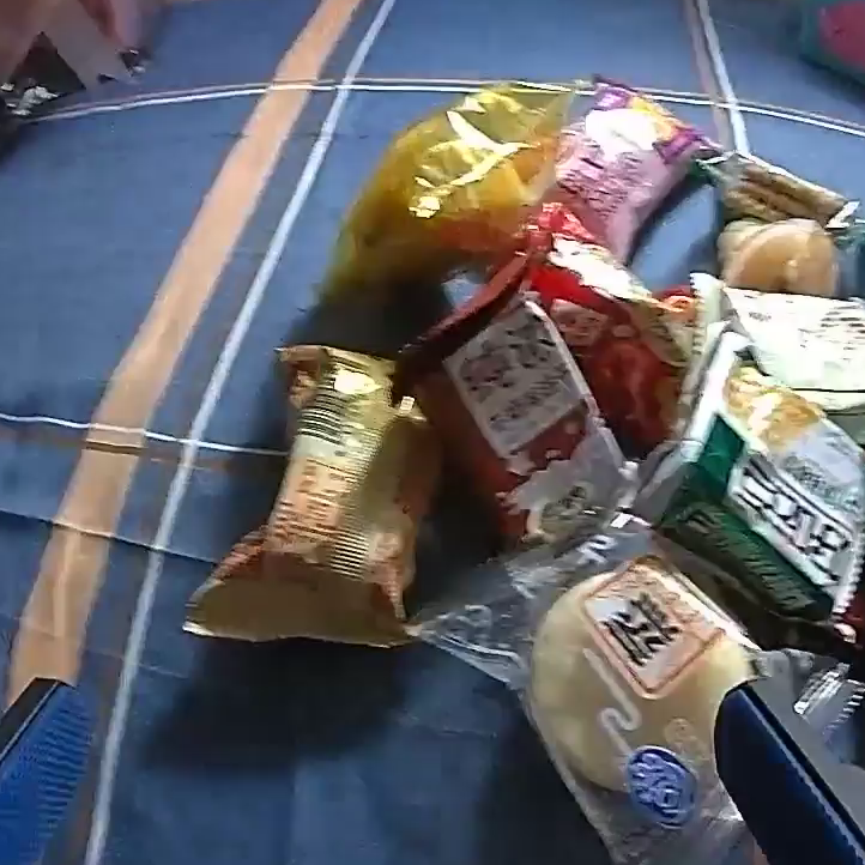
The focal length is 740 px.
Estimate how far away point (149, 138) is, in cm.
35.8
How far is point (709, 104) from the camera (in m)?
0.31
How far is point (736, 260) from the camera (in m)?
0.23
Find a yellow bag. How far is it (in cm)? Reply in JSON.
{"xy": [452, 180], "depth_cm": 20.4}
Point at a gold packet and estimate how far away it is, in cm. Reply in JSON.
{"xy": [332, 503], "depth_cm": 19.0}
